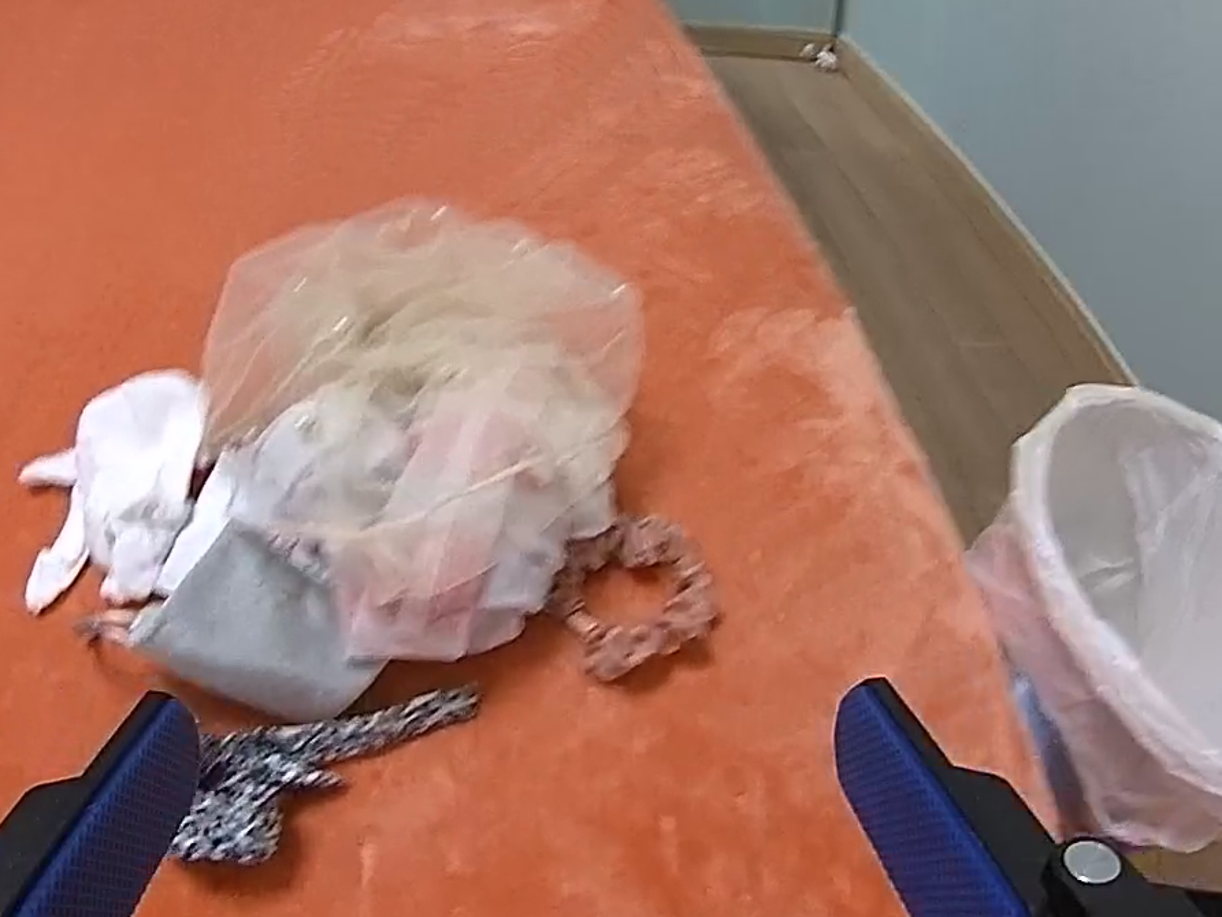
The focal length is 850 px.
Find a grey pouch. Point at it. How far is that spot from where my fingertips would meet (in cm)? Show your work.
Where the fingertips would meet: pixel (508, 672), depth ≈ 13.1 cm
Grey pouch: pixel (245, 627), depth ≈ 28.1 cm
Ahead = object depth - fingertip depth = 28.1 - 13.1 = 15.0 cm
Right of the fingertips ≈ -9.2 cm
Down from the fingertips ≈ 2.6 cm
Total distance = sqrt(ahead^2 + right^2 + down^2) = sqrt(15.0^2 + (-9.2)^2 + 2.6^2) = 17.8 cm
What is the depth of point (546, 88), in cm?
64.8
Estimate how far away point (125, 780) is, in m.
0.090
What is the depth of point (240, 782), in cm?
26.3
